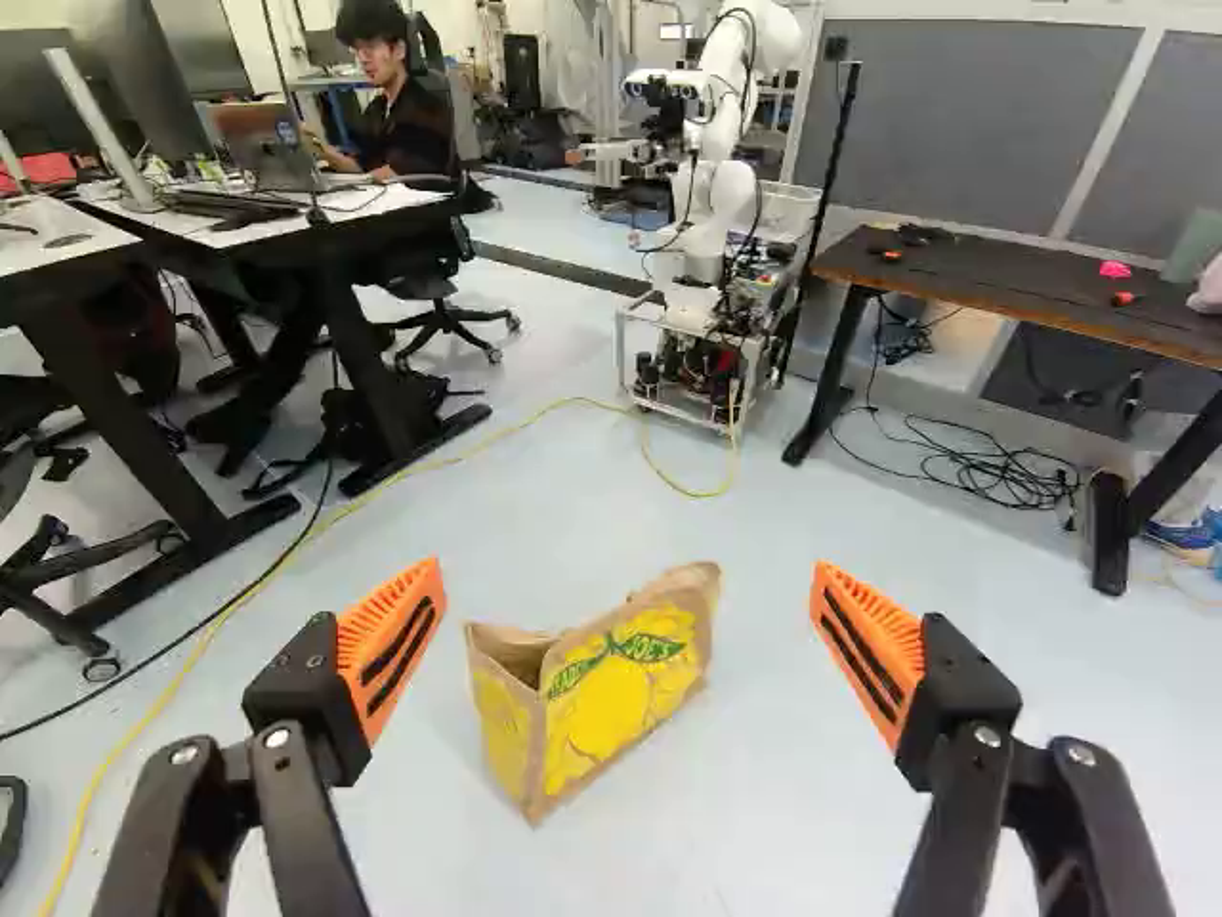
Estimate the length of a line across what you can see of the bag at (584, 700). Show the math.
Physical size ≈ 43.1 cm
Edges: (482, 728), (705, 669)
Apparent size = √((705 − 482)² + (728 − 669)²) = 231 px
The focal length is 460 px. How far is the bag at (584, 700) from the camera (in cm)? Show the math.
Distance = focal length × physical size / apparent size = 460 × 43.1 / 231 = 85.8 cm
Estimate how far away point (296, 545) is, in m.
1.258
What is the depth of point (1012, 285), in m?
1.044
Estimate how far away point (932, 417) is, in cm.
172.2
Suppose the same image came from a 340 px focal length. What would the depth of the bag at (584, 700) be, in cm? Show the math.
Distance = focal length × physical size / apparent size = 340 × 43.1 / 231 = 63.4 cm
